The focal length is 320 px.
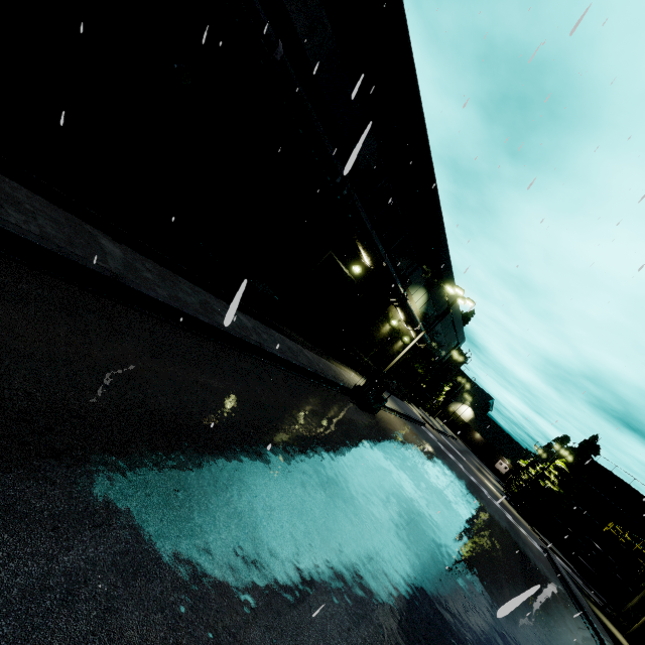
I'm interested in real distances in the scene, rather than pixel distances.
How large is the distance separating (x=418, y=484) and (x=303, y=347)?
8.12m

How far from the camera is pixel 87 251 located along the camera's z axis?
6.46 metres

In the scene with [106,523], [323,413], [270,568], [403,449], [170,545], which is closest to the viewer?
[106,523]

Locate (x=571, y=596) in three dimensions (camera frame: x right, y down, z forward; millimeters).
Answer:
(16121, 17685, 20844)

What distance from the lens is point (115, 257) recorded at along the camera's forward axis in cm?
730

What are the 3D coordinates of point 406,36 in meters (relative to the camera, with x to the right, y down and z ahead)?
(2.83, -9.59, 10.83)

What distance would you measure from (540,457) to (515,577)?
221ft

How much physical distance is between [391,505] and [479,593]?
3.30 m

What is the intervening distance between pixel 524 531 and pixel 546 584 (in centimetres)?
1580

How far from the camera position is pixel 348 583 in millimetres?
4957

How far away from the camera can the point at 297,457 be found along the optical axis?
7016mm

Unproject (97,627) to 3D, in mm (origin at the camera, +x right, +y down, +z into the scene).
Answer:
(-1662, 2249, 2379)

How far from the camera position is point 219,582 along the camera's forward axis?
3.38 metres

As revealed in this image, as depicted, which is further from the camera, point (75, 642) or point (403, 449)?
point (403, 449)

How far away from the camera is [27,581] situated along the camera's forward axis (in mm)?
2293

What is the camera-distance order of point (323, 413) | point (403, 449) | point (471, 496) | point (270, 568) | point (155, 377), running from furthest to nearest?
point (471, 496) > point (403, 449) > point (323, 413) > point (155, 377) > point (270, 568)

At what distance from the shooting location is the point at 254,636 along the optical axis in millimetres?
3211

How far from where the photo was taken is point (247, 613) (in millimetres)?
3344

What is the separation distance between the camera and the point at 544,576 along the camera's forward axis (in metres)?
19.1

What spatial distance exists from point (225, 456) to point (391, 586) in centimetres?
389

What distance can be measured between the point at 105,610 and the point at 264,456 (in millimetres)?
3586

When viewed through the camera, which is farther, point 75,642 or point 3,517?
point 3,517

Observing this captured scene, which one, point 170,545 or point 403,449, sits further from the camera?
point 403,449
